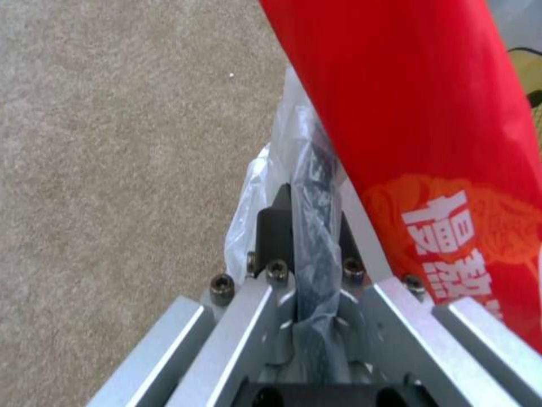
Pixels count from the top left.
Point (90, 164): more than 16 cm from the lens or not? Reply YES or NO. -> YES
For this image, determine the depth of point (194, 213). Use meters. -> Roughly 0.337 m.
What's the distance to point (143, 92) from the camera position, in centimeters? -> It's roughly 37.2 cm from the lens.
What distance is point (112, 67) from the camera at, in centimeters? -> I'd estimate 37.5 cm.
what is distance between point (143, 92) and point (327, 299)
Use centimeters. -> It comes to 36.3 cm.
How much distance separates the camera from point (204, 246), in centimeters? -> Estimated at 32.8 cm.
